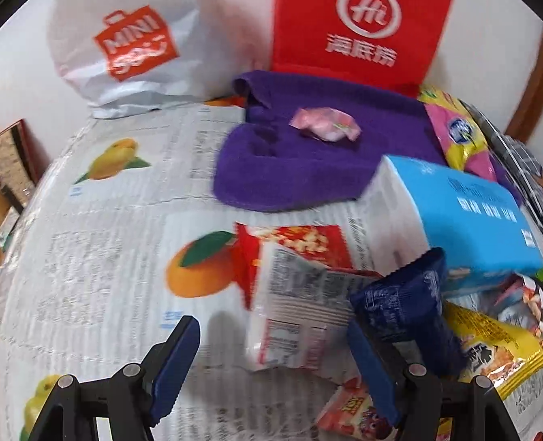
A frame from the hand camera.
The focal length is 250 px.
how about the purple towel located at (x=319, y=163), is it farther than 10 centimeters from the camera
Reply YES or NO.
YES
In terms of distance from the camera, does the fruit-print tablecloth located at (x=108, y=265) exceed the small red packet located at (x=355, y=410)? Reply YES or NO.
YES
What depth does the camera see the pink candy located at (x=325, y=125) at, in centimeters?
22.2 centimeters
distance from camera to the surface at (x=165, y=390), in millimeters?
63 millimeters
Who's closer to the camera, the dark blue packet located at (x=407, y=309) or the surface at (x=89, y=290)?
The dark blue packet located at (x=407, y=309)
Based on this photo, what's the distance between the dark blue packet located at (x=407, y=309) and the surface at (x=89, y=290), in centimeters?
18.8 centimeters
